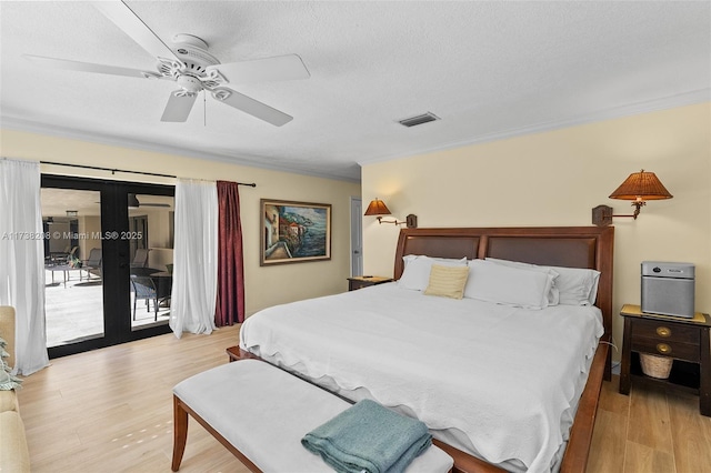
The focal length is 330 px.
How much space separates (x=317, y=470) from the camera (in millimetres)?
1245

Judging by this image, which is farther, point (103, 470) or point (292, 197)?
point (292, 197)

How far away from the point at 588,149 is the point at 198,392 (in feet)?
12.5

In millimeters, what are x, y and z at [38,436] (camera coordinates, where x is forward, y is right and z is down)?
(2227, -2123, 1342)

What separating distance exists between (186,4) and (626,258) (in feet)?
12.6

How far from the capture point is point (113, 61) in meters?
2.11

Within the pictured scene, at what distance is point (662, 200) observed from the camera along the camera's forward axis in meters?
2.87

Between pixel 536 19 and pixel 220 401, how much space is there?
2.59 meters

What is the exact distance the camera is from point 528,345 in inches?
74.1

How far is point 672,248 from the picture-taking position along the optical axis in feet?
9.32

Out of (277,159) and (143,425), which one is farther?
(277,159)

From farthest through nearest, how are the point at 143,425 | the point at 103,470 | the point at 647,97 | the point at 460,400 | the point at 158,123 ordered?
the point at 158,123 → the point at 647,97 → the point at 143,425 → the point at 103,470 → the point at 460,400

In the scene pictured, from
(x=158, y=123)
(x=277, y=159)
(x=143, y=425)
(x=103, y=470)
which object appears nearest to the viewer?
(x=103, y=470)

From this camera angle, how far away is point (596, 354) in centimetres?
259

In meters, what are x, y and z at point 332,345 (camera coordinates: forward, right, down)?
(2.03, -0.14, 0.67)

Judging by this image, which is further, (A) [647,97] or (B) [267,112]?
(A) [647,97]

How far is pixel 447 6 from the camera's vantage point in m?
1.65

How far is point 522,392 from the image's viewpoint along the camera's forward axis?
1418mm

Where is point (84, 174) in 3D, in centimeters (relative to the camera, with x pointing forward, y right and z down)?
(362, -295, -67)

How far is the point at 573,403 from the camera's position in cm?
168

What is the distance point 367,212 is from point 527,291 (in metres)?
2.43

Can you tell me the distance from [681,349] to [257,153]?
4.78 meters

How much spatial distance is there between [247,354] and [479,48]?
8.76 ft
